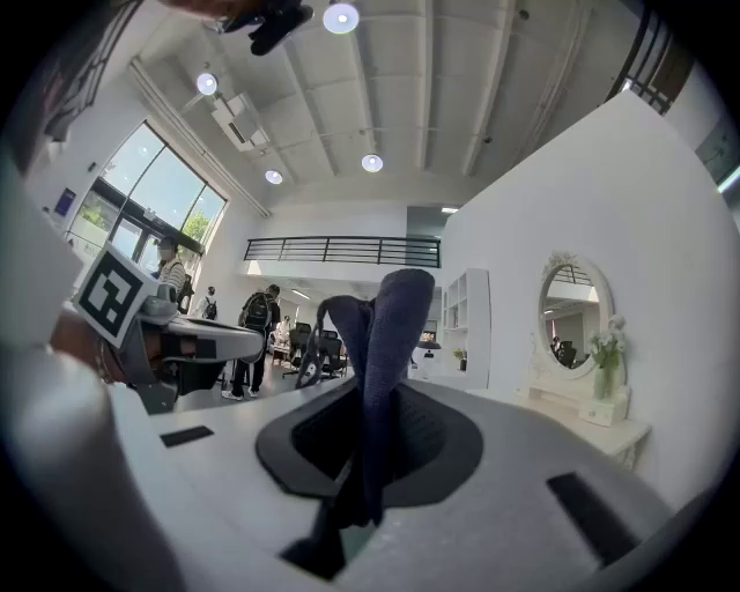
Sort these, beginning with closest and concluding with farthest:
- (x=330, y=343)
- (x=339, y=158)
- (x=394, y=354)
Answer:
(x=394, y=354)
(x=330, y=343)
(x=339, y=158)

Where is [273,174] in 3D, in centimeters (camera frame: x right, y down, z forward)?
(-279.3, -319.8, 397.9)

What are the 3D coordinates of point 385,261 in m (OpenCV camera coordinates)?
(0.331, -0.658, 4.395)

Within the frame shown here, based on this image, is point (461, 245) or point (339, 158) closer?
point (461, 245)

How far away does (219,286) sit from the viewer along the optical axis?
422.0cm

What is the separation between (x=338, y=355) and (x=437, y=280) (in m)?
2.693

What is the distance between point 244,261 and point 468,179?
7634 mm

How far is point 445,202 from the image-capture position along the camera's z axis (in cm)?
440.0

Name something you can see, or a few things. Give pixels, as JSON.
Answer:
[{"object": "round mirror", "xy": [575, 318]}]

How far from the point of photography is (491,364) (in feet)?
4.648

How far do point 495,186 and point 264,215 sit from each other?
678.5cm

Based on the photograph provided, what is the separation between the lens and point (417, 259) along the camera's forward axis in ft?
13.876

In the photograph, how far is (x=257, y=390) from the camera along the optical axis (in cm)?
195.3

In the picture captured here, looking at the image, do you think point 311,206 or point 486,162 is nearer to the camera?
point 486,162

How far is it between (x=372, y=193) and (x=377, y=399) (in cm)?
555.0

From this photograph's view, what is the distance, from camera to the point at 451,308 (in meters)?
2.305

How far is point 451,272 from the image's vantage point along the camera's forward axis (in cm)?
315.2

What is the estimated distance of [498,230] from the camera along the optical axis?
147.9cm
